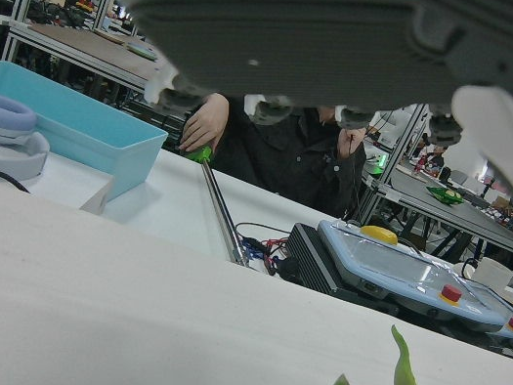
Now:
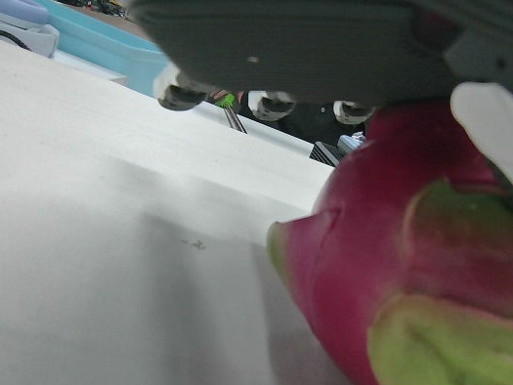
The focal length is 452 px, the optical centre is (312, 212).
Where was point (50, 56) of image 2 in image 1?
[41, 170]
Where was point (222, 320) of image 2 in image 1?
out of view
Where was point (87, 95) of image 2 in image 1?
[90, 262]
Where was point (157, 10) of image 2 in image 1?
on the gripper
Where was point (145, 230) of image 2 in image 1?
out of view
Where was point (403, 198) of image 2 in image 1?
out of view
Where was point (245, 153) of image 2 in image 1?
[240, 307]
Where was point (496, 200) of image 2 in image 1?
out of view
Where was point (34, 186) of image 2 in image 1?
out of view
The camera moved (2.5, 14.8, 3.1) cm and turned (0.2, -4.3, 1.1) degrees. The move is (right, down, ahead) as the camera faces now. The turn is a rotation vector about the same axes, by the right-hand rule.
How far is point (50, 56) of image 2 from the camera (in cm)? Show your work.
Match in image 1: (41, 170)
Lens distortion: small
With the camera's turn undone = (41, 170) rotated by (-0.2, 4.3, -1.1) degrees = (85, 178)
Parallax in y = 178 - 56 = 122 px
Pixels from centre = 178 - 212 = -34 px
Depth = (focal length * move down - pixels from centre * move ahead) / parallax = (452 * 14.8 - (-34) * 3.1) / 122 = (6689.6 - (-105.4)) / 122 = 6795 / 122 = 55.7 cm
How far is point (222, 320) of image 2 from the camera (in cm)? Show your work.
Match in image 1: out of view, so can't triangulate
Estimated depth ~ 16.1 cm
